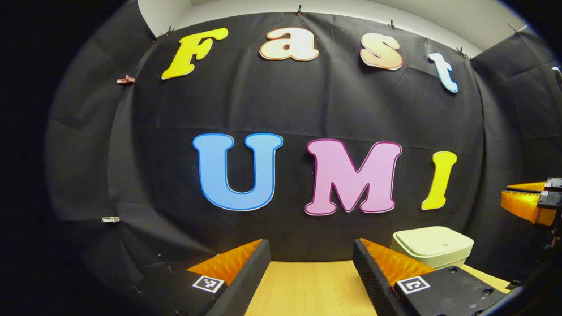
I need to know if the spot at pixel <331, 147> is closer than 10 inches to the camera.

nope

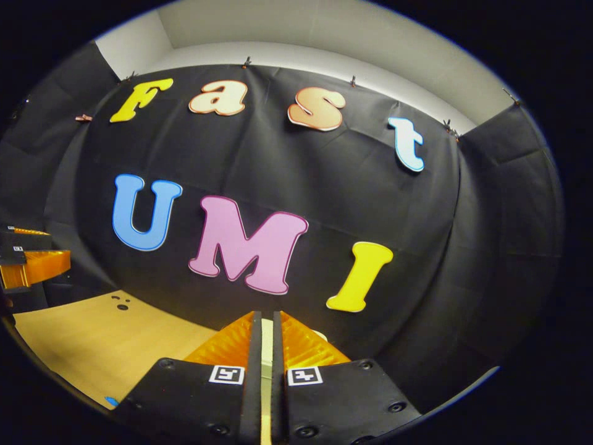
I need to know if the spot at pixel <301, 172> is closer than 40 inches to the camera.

yep

